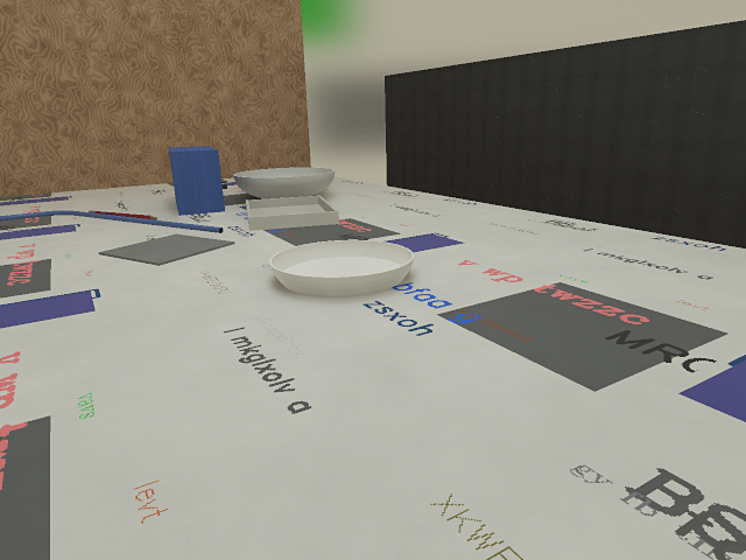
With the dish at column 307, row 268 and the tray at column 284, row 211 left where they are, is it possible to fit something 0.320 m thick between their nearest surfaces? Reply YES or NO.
NO
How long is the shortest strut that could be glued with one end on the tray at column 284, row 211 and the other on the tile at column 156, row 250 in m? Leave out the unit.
0.056
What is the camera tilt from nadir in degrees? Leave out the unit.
73
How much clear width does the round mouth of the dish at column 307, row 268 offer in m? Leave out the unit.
0.111
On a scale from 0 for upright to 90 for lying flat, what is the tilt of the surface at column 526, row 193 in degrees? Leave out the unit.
0
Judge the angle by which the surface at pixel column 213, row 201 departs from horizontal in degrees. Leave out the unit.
90
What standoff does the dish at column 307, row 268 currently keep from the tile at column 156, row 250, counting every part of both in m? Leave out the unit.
0.113
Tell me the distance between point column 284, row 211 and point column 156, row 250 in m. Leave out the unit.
0.219
